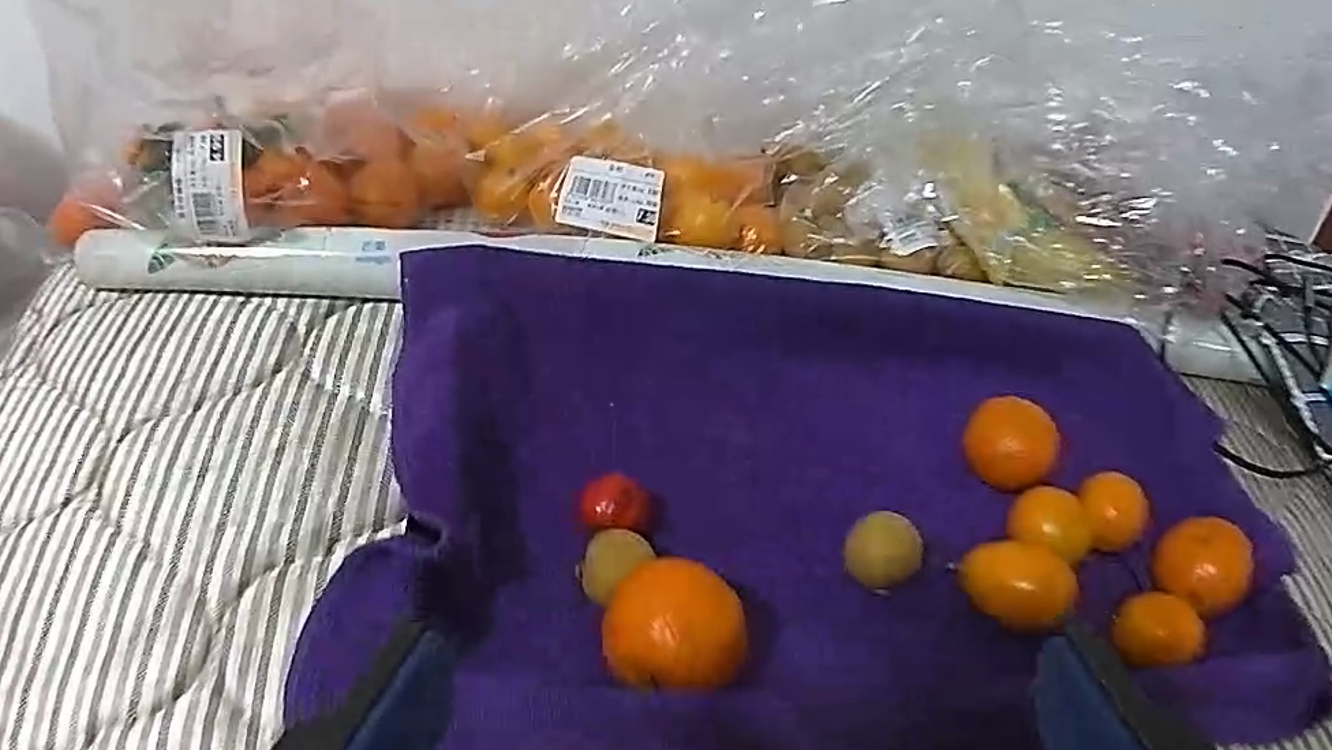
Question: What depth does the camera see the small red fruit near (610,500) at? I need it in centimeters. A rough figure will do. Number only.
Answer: 28

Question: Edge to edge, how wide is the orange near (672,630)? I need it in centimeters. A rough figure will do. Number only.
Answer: 4

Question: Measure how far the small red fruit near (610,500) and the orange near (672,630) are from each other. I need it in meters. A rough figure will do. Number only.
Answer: 0.06

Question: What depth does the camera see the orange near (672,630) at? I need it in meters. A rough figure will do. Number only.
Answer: 0.23

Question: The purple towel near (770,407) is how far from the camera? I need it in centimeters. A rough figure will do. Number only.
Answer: 36

